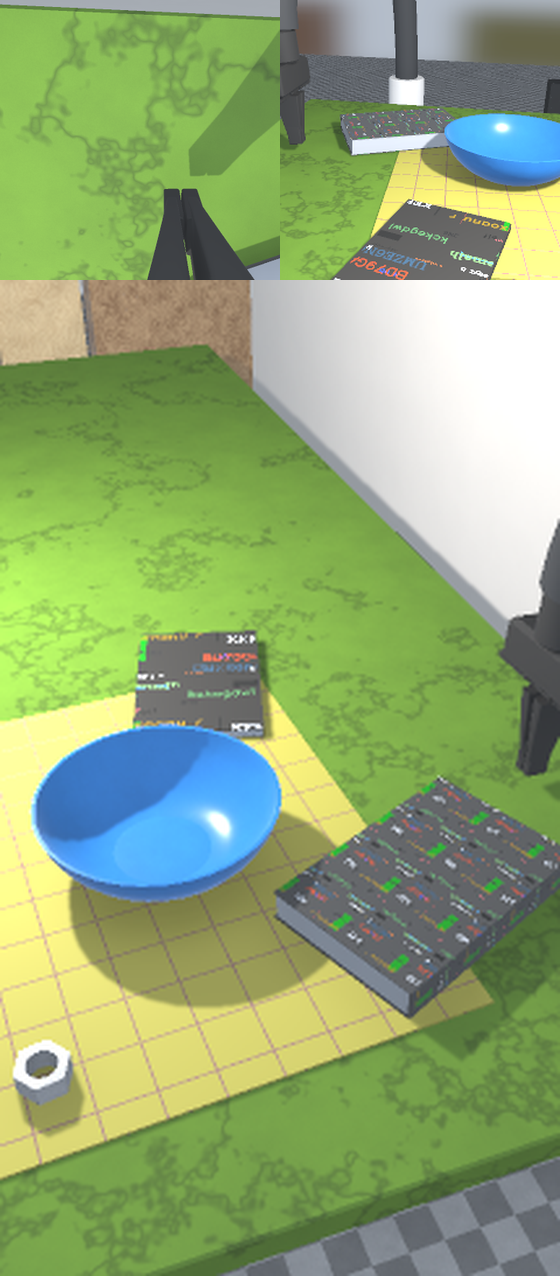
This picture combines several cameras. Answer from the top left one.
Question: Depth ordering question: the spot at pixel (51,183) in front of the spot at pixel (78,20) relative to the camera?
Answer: No

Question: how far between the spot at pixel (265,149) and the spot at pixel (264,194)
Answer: Best guess: 3.1 cm.

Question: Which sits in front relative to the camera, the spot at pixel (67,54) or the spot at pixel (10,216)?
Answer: The spot at pixel (67,54) sits closer.

